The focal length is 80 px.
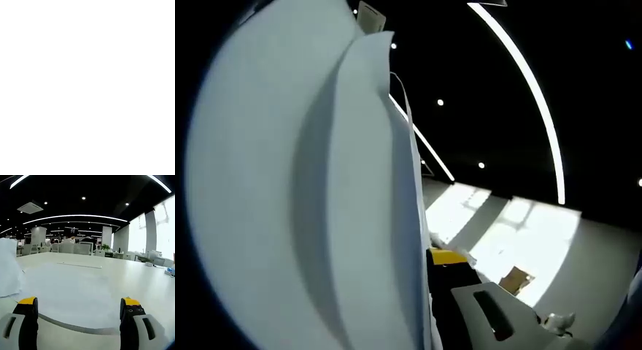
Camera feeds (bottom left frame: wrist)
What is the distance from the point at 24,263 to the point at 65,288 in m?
0.371

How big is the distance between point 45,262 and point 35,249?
3101mm

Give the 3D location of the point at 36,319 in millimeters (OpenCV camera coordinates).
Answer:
(-60, 71, 61)

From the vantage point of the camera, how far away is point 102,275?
339mm

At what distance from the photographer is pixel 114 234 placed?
6.661 metres

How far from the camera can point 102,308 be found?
137 mm

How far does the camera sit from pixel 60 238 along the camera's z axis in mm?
5094

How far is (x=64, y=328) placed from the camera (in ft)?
0.270

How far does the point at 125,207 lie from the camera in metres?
2.488

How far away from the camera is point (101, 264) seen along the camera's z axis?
21.99 inches

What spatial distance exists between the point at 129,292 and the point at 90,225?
19.897 ft

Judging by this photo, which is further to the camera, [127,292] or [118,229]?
[118,229]

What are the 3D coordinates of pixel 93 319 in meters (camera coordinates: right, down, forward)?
(0.013, 0.096, 0.107)

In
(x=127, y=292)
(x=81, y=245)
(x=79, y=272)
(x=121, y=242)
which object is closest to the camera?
(x=127, y=292)

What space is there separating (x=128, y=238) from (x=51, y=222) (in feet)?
17.443

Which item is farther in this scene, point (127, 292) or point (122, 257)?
point (122, 257)

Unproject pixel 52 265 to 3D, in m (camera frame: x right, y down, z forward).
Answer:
(-0.188, 0.019, 0.397)

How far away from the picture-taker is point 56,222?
15.900ft

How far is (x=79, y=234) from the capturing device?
559.9 cm

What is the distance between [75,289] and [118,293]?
119 mm

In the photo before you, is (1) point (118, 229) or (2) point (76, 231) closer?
(2) point (76, 231)

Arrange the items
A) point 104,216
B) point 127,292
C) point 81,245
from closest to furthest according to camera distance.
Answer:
point 127,292 → point 81,245 → point 104,216

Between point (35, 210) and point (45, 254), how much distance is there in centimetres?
328.1
